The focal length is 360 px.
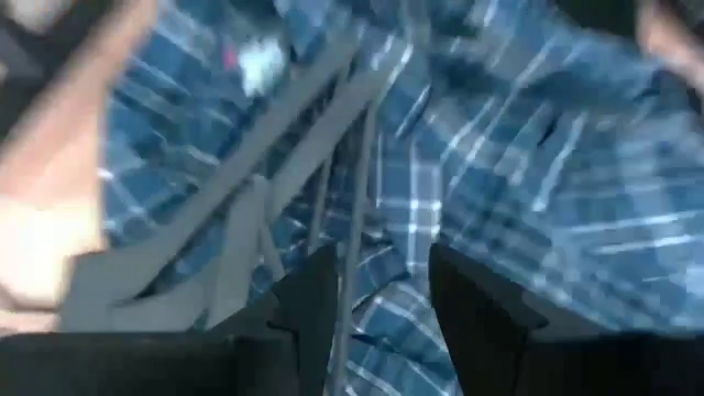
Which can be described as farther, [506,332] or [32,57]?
[32,57]

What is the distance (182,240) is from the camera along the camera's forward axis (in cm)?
22.0

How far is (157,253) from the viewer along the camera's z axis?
217 mm

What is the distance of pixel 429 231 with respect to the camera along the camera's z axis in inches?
10.83

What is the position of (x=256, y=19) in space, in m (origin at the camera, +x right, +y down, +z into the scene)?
(-0.069, -0.128, 0.249)

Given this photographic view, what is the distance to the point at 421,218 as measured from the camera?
0.900 ft

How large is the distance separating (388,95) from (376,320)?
0.169m

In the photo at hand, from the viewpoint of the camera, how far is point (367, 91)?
0.868ft

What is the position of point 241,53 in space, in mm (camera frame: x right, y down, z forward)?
(-79, -102, 246)

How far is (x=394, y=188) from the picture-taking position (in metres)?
0.271

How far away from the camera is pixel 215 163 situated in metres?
0.235

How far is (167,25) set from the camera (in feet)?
0.756

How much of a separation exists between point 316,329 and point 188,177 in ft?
0.630

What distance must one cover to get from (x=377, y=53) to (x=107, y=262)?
23.0cm

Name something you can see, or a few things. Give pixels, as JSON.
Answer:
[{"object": "hangers", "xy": [238, 237]}, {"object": "thin hanger bar", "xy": [358, 209]}]

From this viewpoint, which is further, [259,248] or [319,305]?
[259,248]

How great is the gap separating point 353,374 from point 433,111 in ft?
0.680

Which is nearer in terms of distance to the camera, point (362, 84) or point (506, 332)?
point (506, 332)
